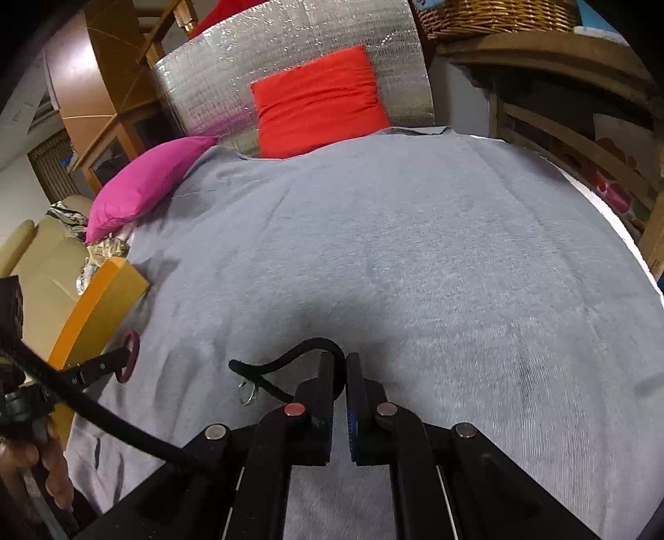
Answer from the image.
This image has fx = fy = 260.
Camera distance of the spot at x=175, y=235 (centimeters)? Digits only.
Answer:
46.8
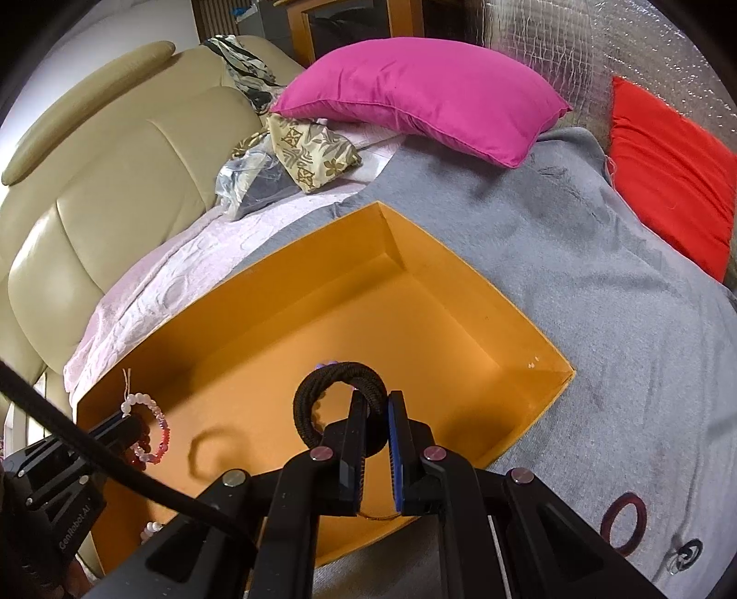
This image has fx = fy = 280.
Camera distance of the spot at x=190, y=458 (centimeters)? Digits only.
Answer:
18.0
